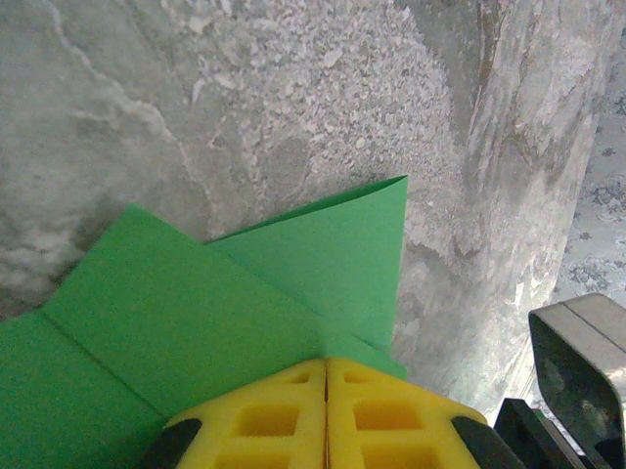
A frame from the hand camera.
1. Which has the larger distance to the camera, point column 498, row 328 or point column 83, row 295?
point column 498, row 328
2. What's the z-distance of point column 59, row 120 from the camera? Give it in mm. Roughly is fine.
43 mm
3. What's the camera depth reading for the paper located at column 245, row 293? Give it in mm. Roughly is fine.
69 mm
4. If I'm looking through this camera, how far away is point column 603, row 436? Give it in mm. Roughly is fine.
108 mm
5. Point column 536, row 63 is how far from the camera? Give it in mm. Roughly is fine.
183 mm
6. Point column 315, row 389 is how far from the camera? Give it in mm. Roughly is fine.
73 mm
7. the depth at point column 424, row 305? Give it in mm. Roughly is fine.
146 mm
